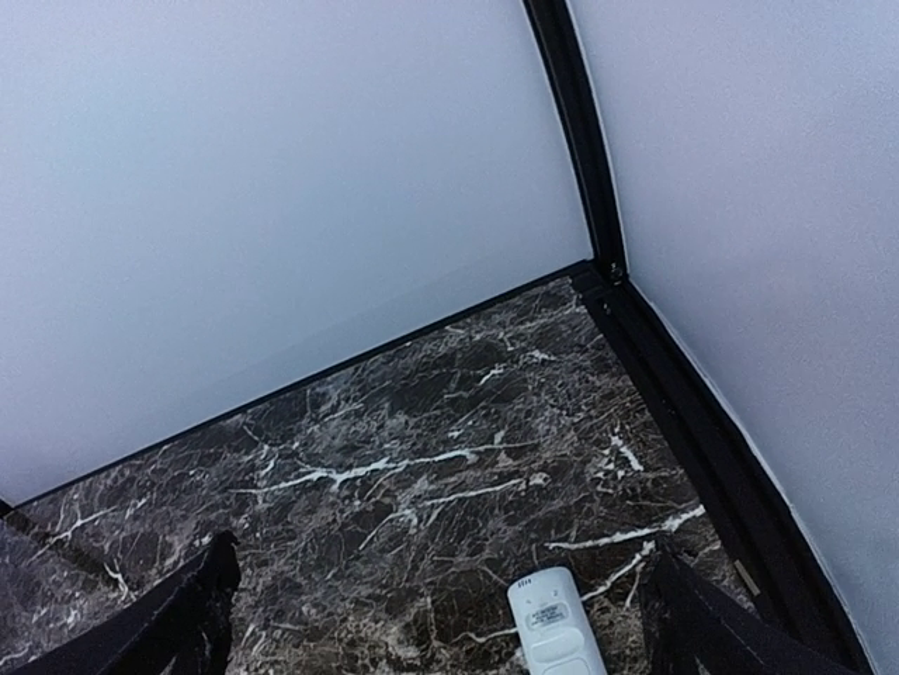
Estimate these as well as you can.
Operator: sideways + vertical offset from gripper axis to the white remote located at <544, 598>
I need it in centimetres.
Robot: right: 6.9, down: 18.1
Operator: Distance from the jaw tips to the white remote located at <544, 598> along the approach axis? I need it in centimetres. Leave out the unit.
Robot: 11.3
